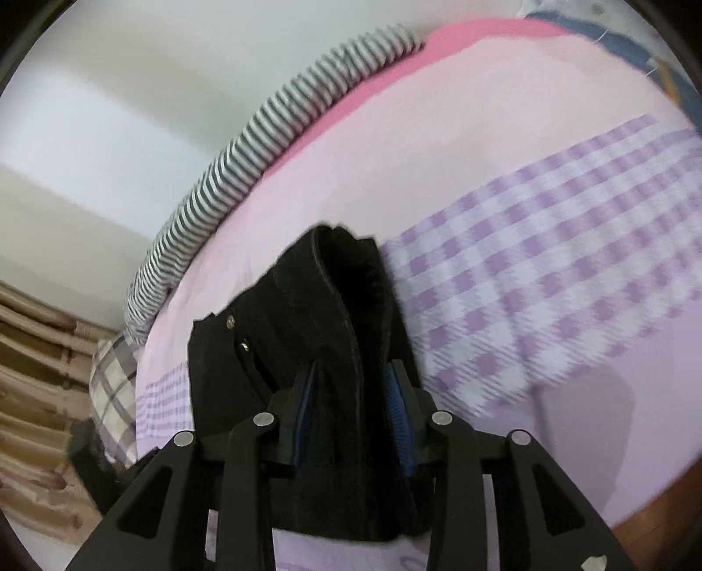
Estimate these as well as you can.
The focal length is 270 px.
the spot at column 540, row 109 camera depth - 14.5 centimeters
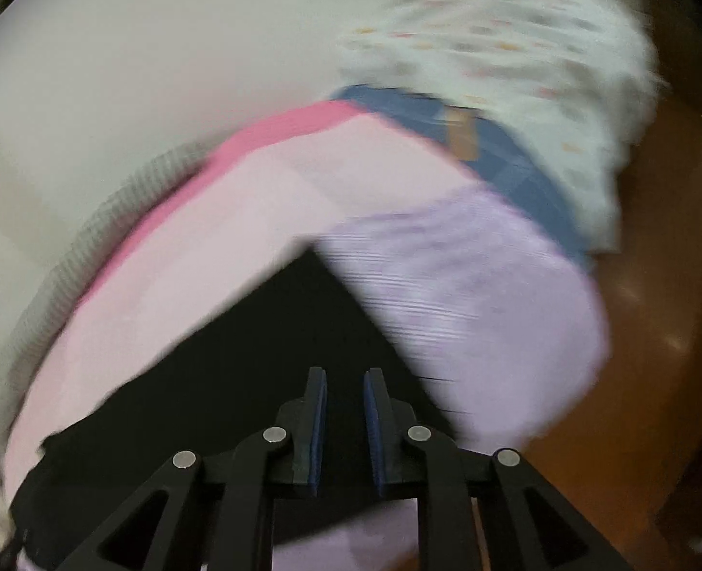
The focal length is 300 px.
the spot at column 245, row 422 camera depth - 17.3 centimeters
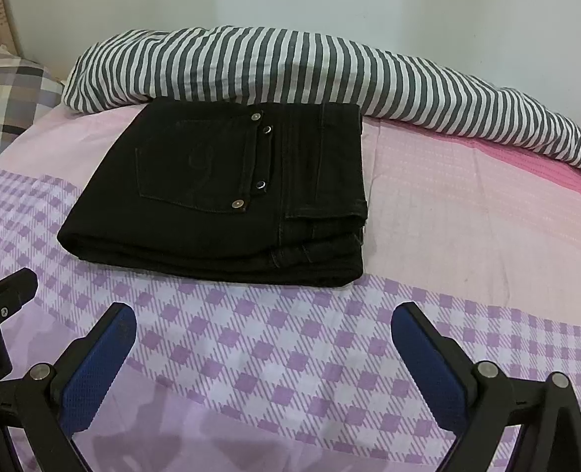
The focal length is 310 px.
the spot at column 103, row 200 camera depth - 20.3 centimeters
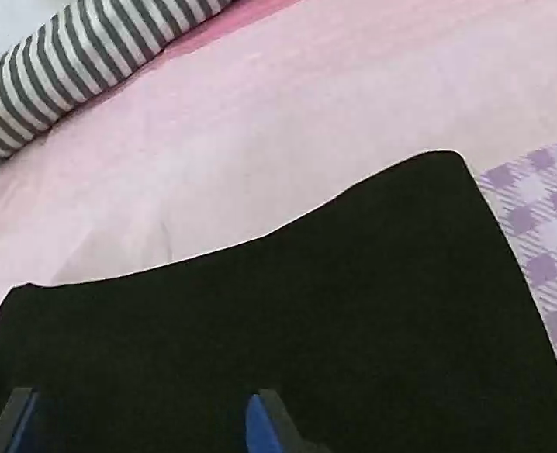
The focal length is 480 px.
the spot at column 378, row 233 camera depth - 22.1 centimeters
